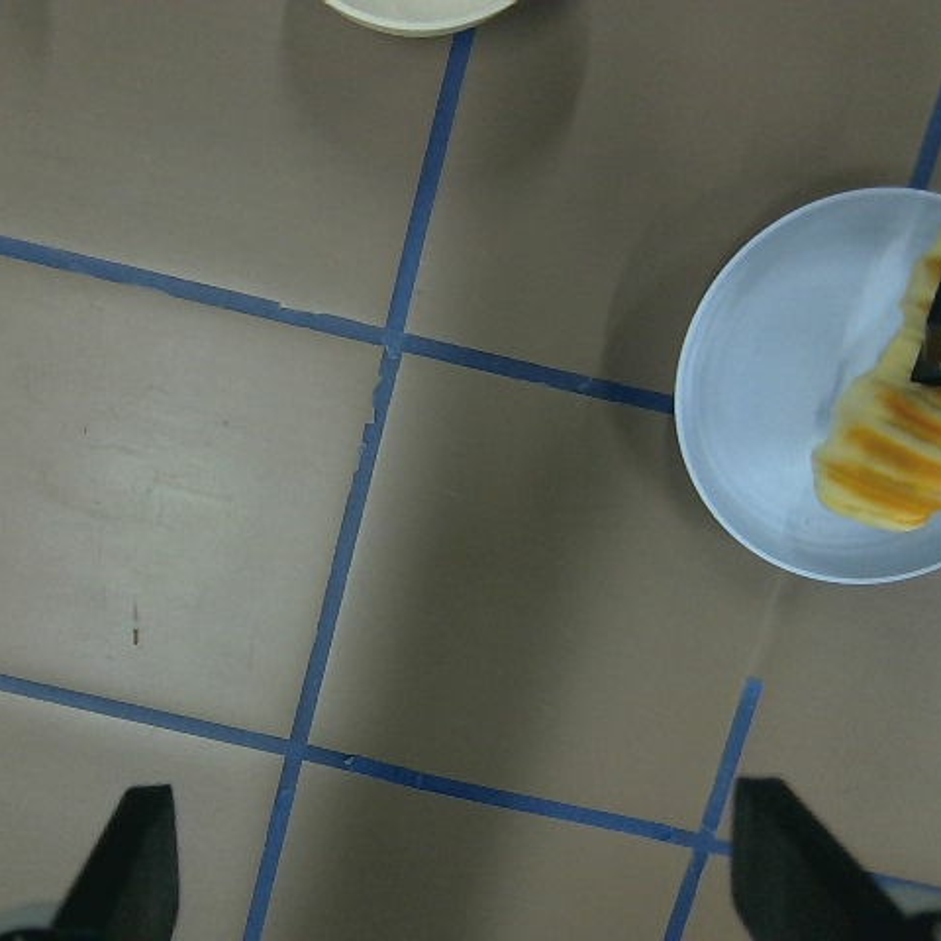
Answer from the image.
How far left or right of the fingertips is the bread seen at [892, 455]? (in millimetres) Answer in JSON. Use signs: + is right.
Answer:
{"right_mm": 223}
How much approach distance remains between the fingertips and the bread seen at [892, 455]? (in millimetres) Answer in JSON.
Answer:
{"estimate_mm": 258}
